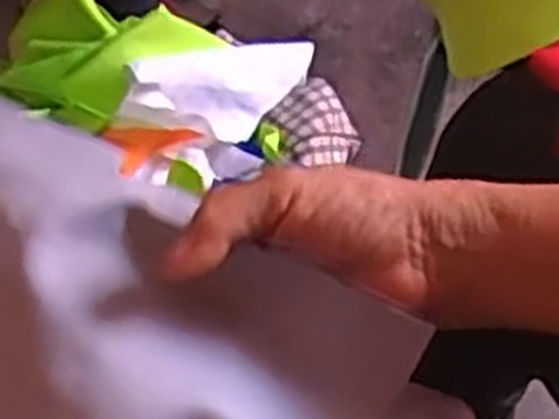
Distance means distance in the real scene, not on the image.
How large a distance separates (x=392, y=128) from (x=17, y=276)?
28.73 inches

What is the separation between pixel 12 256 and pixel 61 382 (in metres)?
0.058

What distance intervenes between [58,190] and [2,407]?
0.087 metres

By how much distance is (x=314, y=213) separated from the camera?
0.397m

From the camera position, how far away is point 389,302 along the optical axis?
415 millimetres

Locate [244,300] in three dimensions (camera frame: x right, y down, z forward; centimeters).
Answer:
(-1.4, 3.7, 42.6)

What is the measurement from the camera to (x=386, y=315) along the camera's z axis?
41.6cm

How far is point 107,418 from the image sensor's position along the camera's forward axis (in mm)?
393

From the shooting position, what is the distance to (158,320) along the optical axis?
42.2cm

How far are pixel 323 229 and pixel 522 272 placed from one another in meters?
0.078

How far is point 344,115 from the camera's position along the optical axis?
1074 millimetres

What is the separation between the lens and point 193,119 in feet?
3.140

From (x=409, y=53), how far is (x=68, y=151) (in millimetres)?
771

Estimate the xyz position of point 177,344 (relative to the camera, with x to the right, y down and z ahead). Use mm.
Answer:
(-40, 53, 419)

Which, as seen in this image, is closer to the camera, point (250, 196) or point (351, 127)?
point (250, 196)

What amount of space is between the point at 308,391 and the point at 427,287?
0.208 ft

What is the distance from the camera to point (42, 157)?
1.450 feet

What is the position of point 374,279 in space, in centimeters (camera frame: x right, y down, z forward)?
(3.7, 2.7, 41.1)

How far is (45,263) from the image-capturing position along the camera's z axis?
0.419 metres

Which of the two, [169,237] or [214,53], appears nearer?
[169,237]
